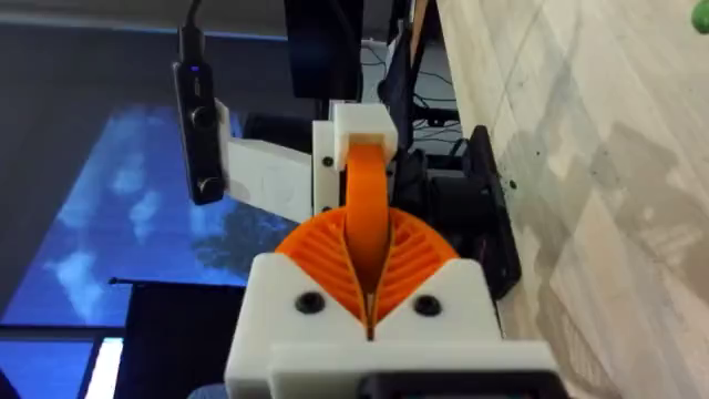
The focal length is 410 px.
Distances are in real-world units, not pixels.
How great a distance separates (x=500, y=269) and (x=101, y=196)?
280.4 centimetres

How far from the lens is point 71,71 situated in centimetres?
295.8

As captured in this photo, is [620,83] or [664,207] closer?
[664,207]

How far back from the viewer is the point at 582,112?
301 millimetres

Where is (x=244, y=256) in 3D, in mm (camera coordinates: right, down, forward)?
(-726, 398, 2558)

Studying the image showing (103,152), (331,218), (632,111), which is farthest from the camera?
(103,152)

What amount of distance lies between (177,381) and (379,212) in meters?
1.55

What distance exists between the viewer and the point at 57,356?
2.14 m

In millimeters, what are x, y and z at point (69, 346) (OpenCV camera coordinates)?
(-1558, 822, 2175)

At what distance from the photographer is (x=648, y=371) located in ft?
0.75

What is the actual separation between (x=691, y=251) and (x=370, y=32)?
241.1cm

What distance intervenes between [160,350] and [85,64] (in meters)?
2.53

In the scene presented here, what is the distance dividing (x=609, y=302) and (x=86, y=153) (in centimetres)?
314.4

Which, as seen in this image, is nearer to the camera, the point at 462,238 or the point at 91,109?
the point at 462,238

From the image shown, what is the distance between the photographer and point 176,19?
126.70 inches

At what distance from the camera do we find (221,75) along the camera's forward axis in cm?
303.2

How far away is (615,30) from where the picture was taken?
270 mm

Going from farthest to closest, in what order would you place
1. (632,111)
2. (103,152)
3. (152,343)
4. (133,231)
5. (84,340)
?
(103,152) → (133,231) → (84,340) → (152,343) → (632,111)

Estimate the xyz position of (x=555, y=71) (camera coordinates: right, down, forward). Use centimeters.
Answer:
(16.5, -10.3, 34.1)

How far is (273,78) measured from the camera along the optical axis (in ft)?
10.10

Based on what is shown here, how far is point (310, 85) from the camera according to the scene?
207.0 cm

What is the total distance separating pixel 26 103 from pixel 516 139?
3.46 meters

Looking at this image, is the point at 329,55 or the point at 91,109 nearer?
the point at 329,55
